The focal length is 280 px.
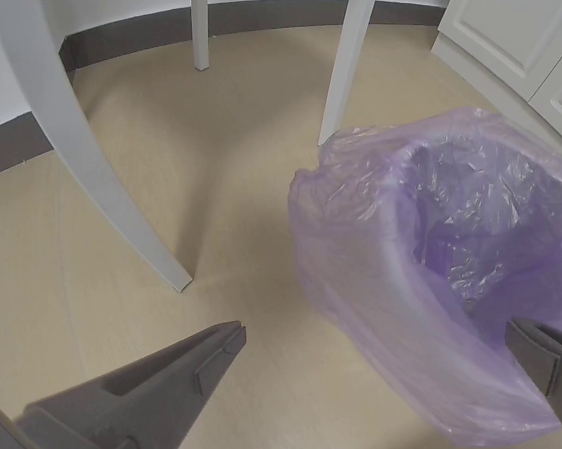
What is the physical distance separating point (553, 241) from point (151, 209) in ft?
1.706

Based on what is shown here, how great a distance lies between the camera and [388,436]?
28.7 centimetres

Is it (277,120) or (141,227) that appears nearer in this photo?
(141,227)

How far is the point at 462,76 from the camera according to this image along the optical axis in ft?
2.247

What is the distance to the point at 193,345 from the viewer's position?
8.6cm

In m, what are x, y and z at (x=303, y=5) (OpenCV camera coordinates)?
(0.026, -0.640, 0.689)

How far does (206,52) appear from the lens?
0.578m

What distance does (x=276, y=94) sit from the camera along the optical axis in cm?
57.6

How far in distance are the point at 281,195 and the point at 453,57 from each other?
2.490 feet

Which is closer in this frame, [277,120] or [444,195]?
[444,195]

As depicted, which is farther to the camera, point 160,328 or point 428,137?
point 160,328

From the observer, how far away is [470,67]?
63.9 cm

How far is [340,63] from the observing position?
1.164 feet

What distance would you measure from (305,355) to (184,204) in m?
0.276

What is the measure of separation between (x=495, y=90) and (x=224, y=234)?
32.26 inches

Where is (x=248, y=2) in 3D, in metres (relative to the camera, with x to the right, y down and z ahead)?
(-0.125, -0.580, 0.636)

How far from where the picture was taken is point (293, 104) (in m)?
0.562

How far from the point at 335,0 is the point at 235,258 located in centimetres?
81.8

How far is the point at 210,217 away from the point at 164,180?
0.108 m

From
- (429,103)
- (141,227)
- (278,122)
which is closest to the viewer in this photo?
(141,227)

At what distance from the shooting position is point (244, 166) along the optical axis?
47.8 centimetres

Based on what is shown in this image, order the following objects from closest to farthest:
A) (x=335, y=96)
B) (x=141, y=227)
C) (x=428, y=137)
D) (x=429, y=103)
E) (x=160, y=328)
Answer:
1. (x=428, y=137)
2. (x=141, y=227)
3. (x=160, y=328)
4. (x=335, y=96)
5. (x=429, y=103)

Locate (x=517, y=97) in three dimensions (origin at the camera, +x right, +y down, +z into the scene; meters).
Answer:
(0.637, -0.347, 0.542)
